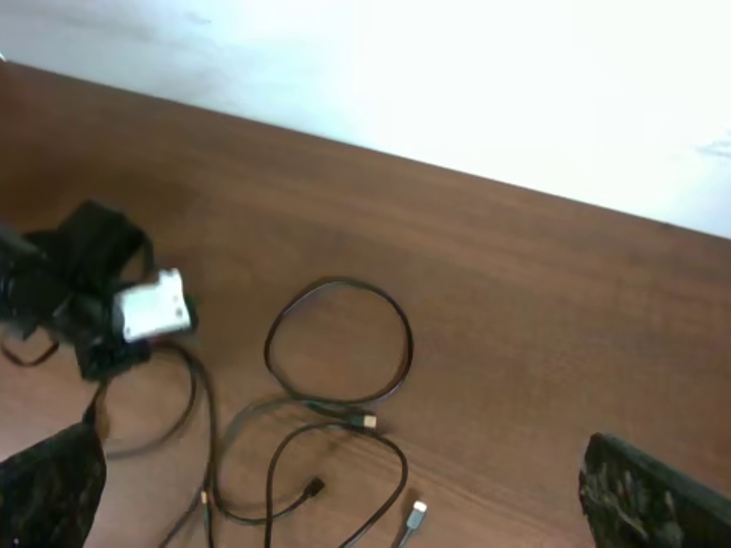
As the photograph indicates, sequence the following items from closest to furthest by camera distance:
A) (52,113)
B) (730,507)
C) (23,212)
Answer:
1. (730,507)
2. (23,212)
3. (52,113)

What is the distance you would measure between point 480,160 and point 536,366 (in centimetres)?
29.0

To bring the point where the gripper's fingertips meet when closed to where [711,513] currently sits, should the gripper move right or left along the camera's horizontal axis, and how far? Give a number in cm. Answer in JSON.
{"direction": "right", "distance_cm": 4.9}

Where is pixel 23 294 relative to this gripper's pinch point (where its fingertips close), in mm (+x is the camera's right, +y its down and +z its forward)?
(-261, -19, 275)

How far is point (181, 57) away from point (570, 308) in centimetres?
65.8

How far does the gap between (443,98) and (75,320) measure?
485 mm

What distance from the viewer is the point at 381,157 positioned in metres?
0.748

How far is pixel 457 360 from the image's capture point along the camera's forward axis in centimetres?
59.8

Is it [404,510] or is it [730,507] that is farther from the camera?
[404,510]

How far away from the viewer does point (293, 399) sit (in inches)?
23.00

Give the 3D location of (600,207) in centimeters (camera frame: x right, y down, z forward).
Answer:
(32.1, -9.1, 68.7)

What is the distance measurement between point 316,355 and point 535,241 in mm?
327

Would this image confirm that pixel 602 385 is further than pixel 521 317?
No

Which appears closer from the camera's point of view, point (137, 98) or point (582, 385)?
point (582, 385)

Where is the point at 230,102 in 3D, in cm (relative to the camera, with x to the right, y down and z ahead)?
(-21.7, -27.6, 78.4)

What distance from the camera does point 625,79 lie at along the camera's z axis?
1.700ft

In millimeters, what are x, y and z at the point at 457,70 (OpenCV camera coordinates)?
(107, -238, 581)

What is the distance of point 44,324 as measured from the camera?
16.03 inches

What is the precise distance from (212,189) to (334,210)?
0.192 meters

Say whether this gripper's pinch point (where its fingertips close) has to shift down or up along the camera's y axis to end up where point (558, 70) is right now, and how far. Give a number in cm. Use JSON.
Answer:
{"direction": "up", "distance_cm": 25.3}

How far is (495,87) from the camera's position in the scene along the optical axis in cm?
58.1

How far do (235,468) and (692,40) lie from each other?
0.630 metres

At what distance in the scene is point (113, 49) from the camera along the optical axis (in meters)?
0.773

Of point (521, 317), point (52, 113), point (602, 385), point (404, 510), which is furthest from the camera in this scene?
point (52, 113)

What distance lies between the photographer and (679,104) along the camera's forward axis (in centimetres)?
51.9

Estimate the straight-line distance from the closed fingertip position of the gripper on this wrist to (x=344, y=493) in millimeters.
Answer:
485

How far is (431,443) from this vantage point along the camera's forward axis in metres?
0.554
